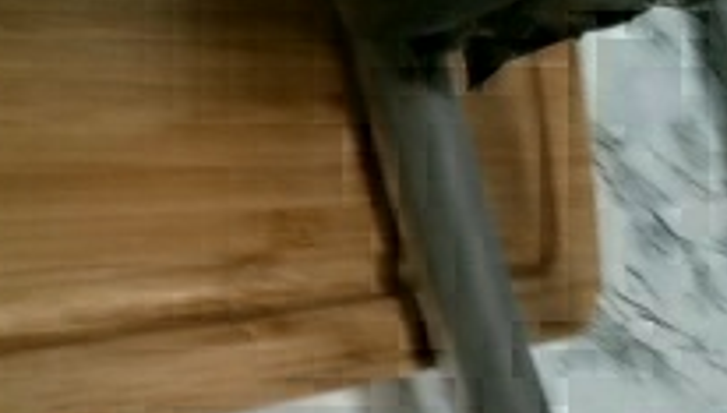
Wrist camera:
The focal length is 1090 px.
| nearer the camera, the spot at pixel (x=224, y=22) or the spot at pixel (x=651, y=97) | spot at pixel (x=224, y=22) |
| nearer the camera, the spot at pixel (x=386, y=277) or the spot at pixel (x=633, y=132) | spot at pixel (x=386, y=277) |
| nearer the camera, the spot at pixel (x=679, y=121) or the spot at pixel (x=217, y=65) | spot at pixel (x=217, y=65) |
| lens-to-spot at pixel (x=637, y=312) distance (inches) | 11.5 |
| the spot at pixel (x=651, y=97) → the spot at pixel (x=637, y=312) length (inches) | 2.6 |
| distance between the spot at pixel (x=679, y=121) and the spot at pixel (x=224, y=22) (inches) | 7.3 |
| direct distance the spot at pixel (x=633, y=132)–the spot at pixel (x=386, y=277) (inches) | 5.4 |
